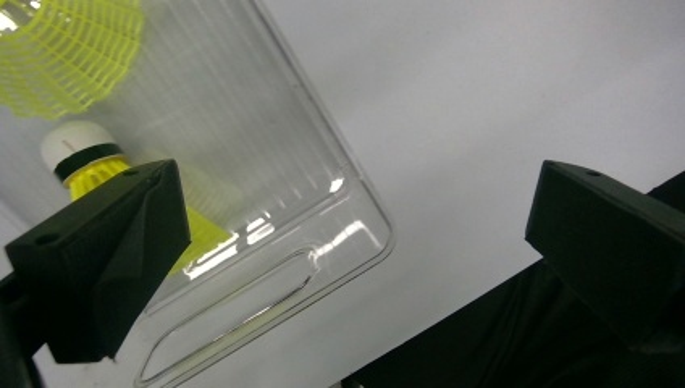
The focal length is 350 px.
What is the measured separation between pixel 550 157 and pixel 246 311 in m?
0.206

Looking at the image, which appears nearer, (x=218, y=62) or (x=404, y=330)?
(x=218, y=62)

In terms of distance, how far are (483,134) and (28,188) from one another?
0.237 meters

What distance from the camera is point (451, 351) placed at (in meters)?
0.278

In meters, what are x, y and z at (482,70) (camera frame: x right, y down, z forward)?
(0.075, -0.067, 0.189)

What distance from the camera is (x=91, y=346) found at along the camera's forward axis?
0.194ft

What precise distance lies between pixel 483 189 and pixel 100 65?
209mm

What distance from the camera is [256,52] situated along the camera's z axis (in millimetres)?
167

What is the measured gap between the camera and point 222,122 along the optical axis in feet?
0.571

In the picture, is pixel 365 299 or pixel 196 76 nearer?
pixel 196 76

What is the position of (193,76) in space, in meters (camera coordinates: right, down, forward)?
(-0.071, -0.056, 0.166)

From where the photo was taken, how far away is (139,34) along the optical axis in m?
0.156

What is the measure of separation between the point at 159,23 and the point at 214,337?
172mm

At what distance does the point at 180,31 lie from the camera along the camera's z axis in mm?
159

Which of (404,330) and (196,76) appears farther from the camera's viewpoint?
(404,330)

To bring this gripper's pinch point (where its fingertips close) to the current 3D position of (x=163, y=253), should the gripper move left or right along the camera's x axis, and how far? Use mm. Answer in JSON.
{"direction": "left", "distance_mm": 45}

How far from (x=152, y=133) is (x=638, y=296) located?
18.8cm

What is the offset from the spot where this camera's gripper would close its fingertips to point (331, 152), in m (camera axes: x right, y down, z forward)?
(-0.010, -0.018, 0.081)

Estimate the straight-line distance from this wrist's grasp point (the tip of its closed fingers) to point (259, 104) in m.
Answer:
0.091

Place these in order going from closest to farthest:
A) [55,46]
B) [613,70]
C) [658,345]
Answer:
1. [658,345]
2. [55,46]
3. [613,70]

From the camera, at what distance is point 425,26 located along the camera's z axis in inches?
6.96

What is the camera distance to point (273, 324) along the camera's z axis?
0.215m

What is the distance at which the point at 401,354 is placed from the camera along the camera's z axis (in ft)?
0.857

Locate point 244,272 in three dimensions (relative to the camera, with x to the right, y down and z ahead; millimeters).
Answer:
(-56, 45, 201)

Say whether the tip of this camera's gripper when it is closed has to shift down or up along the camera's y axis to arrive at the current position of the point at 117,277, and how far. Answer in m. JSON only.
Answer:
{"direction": "down", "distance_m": 0.020}

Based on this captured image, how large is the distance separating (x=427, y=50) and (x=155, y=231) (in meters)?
0.157

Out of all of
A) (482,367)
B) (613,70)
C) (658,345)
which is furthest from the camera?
(482,367)
